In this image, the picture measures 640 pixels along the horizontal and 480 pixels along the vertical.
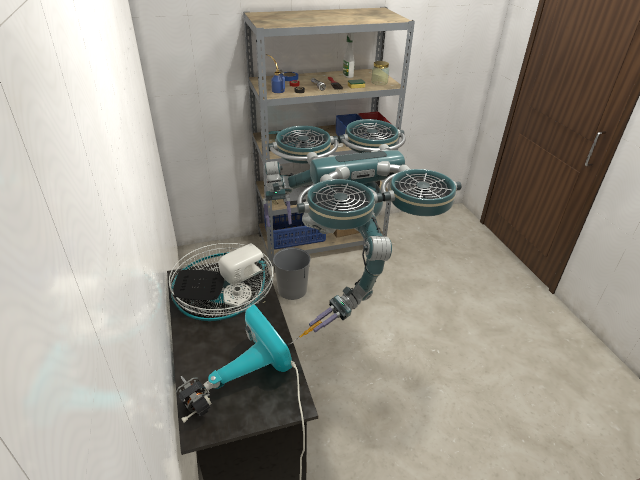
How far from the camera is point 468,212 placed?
13.162 ft

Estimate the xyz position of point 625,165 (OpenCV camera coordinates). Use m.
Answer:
(1.645, -0.401, 2.528)

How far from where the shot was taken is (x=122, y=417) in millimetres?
814

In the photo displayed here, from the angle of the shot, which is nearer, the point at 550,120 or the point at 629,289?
the point at 629,289

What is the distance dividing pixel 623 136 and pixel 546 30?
86.8 cm

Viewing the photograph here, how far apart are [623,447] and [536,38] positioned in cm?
240.7

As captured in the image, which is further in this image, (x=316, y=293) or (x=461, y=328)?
(x=316, y=293)

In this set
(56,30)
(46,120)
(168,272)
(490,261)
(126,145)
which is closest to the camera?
(46,120)

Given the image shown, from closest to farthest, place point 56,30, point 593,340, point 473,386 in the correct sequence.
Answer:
point 56,30 → point 473,386 → point 593,340

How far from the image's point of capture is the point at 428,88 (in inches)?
133.39

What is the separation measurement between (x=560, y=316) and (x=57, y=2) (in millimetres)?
3125

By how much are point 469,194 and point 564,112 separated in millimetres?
1225

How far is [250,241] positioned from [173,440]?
2.238 metres

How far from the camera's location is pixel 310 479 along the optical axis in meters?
2.155

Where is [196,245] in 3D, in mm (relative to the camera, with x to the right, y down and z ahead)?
(-935, 42, 3557)

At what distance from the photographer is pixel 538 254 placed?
3285 millimetres

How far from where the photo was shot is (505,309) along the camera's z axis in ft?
10.086

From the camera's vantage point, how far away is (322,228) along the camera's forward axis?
6.298ft

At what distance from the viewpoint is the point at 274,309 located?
1979mm

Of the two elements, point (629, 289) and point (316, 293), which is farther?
point (316, 293)

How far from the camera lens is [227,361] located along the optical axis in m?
1.755

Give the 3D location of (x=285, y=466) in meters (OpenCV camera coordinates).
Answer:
(-0.130, 0.856, 1.775)

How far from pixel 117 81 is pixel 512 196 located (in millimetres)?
2838
